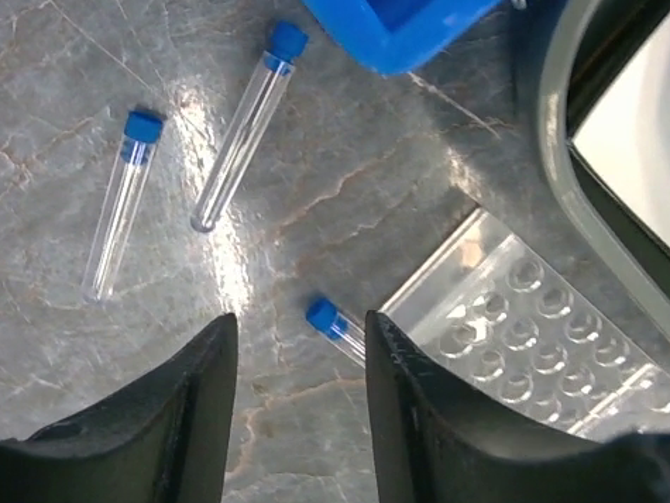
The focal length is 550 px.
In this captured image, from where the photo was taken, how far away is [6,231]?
0.22 meters

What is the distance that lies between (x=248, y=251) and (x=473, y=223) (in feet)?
0.32

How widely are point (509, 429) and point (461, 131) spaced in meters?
0.17

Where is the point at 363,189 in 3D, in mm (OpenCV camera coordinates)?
(12, -26, 234)

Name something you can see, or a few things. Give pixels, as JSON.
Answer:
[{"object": "clear rack", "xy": [553, 354]}]

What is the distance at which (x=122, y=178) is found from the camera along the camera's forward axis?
0.716ft

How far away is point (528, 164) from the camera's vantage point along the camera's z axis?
0.24 m

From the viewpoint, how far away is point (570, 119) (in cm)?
19.3

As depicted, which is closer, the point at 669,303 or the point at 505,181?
the point at 669,303

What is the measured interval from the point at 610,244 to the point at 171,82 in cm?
16.7

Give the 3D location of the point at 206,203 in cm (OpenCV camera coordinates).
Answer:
(-5.3, -2.0, 22.7)

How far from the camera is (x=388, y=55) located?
135mm

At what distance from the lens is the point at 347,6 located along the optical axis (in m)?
0.13

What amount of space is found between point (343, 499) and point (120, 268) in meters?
0.17

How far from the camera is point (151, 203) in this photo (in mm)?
226

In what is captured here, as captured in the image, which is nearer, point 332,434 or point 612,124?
point 612,124

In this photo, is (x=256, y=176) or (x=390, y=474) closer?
(x=390, y=474)

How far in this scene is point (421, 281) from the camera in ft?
0.82
